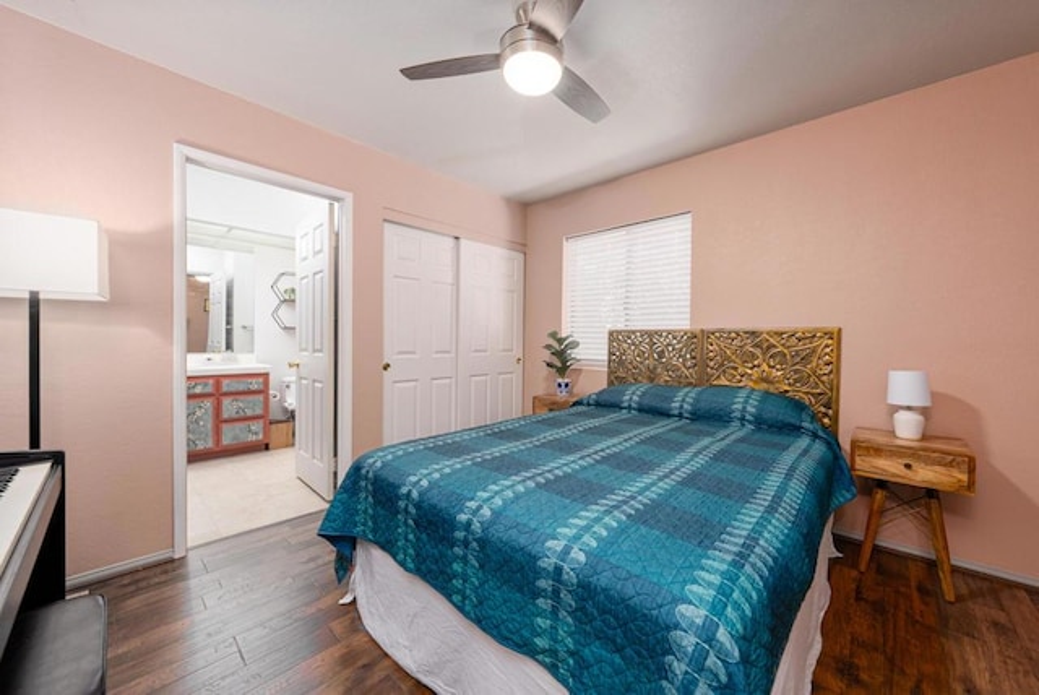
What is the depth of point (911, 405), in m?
2.066
